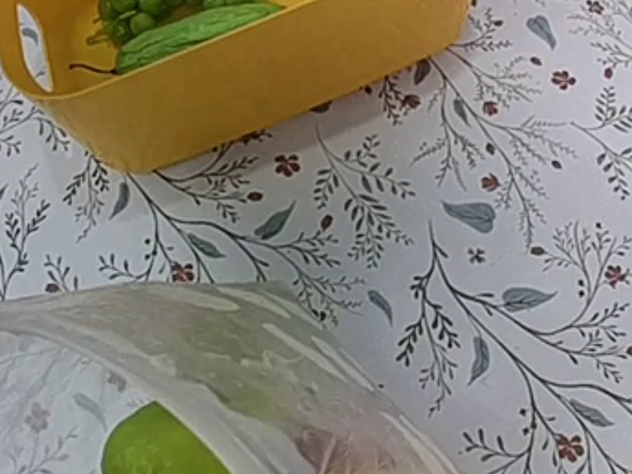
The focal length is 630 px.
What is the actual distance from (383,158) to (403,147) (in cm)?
1.5

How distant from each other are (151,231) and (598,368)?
0.28 meters

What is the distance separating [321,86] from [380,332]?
0.502 ft

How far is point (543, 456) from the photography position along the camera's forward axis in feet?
1.03

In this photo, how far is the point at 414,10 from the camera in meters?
0.34

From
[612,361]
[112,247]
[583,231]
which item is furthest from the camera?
[112,247]

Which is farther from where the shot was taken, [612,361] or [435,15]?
[435,15]

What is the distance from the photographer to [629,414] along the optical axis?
31.6 cm

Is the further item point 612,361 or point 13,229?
point 13,229

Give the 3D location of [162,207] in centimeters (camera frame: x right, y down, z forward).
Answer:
(-10.0, -1.9, 39.7)

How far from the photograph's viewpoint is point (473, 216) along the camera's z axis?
0.37 meters

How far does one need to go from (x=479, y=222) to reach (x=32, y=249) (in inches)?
11.55

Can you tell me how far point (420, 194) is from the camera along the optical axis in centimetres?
38.1

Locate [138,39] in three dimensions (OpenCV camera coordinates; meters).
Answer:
(-0.122, -0.137, 0.405)

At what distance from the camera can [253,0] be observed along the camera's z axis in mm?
427

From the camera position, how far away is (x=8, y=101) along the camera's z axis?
1.474 ft

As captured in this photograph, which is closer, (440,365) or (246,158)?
(440,365)

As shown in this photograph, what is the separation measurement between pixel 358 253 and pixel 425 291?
46 millimetres

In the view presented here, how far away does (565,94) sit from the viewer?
397 millimetres

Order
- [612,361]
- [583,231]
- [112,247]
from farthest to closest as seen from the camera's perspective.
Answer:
1. [112,247]
2. [583,231]
3. [612,361]

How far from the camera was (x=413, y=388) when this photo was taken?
337 millimetres

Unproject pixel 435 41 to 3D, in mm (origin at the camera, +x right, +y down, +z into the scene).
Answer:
(78, -127, 388)

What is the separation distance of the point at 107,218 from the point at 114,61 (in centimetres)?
11.3
